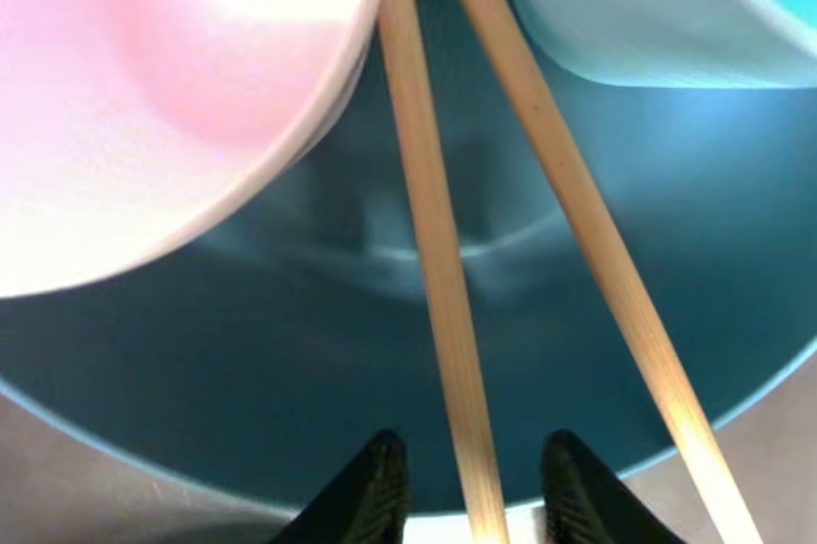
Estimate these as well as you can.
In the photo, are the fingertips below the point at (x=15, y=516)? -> No.
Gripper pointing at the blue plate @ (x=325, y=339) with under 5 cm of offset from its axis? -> Yes.
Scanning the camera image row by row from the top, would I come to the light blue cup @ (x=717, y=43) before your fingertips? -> Yes.
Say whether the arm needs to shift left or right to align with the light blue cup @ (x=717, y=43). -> Right.
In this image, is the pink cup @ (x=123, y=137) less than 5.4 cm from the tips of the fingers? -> No.
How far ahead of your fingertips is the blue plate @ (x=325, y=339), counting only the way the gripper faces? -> Approx. 3.2 cm.
